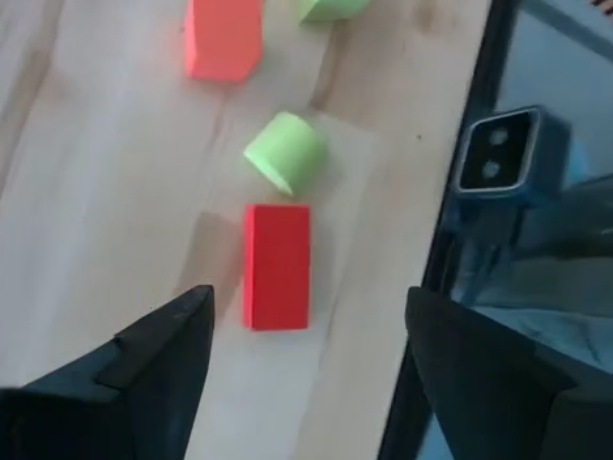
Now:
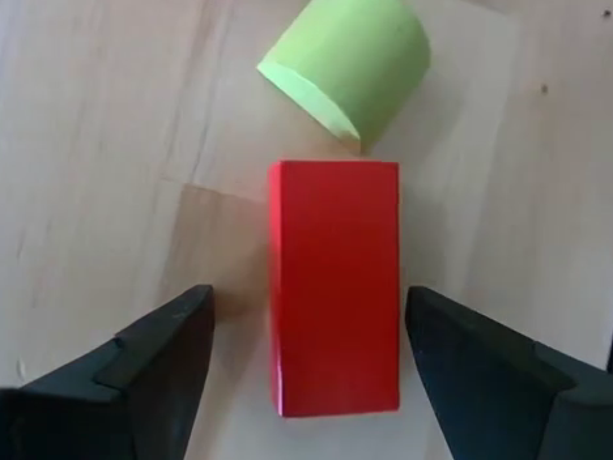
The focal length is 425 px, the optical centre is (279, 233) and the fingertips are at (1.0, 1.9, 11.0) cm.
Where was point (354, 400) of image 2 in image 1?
[286, 324]
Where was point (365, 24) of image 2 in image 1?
[297, 141]
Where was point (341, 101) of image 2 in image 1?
[285, 177]
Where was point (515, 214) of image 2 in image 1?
[370, 235]
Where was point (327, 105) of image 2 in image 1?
[278, 178]
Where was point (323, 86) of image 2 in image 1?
[276, 168]
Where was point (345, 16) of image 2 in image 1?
[288, 135]
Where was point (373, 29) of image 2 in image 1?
[301, 144]
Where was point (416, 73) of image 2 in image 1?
[321, 164]
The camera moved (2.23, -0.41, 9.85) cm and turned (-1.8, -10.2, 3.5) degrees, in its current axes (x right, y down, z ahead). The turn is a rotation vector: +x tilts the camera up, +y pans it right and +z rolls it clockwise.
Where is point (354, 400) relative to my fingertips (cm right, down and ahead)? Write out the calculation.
In image 1: (286, 324)
Lens distortion: small
With the camera's turn undone = (286, 324) rotated by (1.8, 10.2, -3.5) degrees = (368, 309)
Parallax in y = 309 − 400 = -91 px
Pixels from centre = 309 − 233 = 76 px
Depth = (focal length × move down − pixels from centre × move ahead) ÷ parallax = (425 × (-0.41) − 76 × 9.85) ÷ (-91) = (-174.25 − 748.6) ÷ (-91) = -922.85 ÷ (-91) = 10.1 cm
Right of the camera = (x − centre x) × depth ÷ focal length = (354 − 279) × 10.1 ÷ 425 = 1.8 cm
Down from the camera = (y − centre y) × depth ÷ focal length = (400 − 233) × 10.1 ÷ 425 = 4.0 cm
Offset = (right, down, depth) − fingertips = (1.8, 4.0, 10.1) − (1.0, 1.9, 11.0) = (0.8, 2.1, -0.9) cm
Between the fingers? maybe
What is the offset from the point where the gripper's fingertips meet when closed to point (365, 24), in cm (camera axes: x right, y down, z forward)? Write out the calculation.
In image 1: (297, 141)
Lens distortion: small
With the camera's turn undone = (297, 141) rotated by (1.8, 10.2, -3.5) degrees = (368, 121)
Parallax in y = 121 − 24 = 97 px
Pixels from centre = 121 − 233 = -112 px
Depth = (focal length × move down − pixels from centre × move ahead) ÷ parallax = (425 × (-0.41) − (-112) × 9.85) ÷ 97 = (-174.25 − (-1103.2)) ÷ 97 = 928.95 ÷ 97 = 9.6 cm
Right of the camera = (x − centre x) × depth ÷ focal length = (365 − 279) × 9.6 ÷ 425 = 1.9 cm
Down from the camera = (y − centre y) × depth ÷ focal length = (24 − 233) × 9.6 ÷ 425 = -4.7 cm
Offset = (right, down, depth) − fingertips = (1.9, -4.7, 9.6) − (1.0, 1.9, 11.0) = (0.9, -6.6, -1.4) cm
Between the fingers? no
